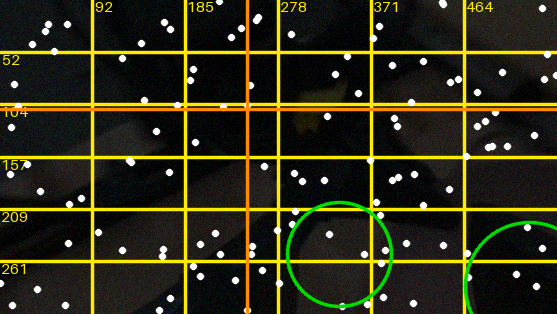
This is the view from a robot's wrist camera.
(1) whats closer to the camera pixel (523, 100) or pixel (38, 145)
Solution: Pixel (523, 100)
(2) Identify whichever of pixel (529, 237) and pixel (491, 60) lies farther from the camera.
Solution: Pixel (491, 60)
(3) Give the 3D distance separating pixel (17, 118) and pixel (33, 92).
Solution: 14.3 cm
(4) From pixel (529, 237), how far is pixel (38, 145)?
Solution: 223.0 cm
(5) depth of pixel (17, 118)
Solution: 228.3 cm
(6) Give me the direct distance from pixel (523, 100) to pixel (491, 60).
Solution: 11.2 cm
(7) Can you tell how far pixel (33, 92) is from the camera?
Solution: 237.7 cm
